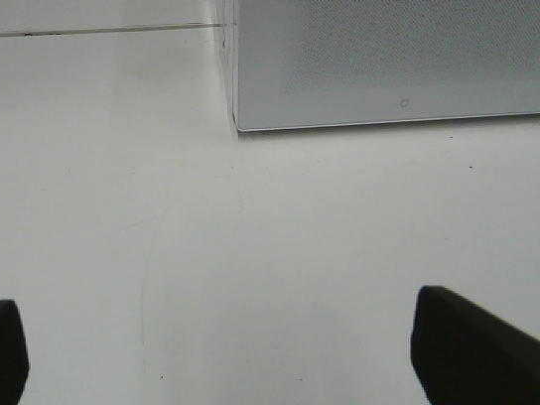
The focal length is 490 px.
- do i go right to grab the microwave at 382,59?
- Yes.
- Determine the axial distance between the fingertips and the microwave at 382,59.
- The forward offset of the microwave at 382,59 from the gripper's fingertips along the gripper's axis is 0.401m.
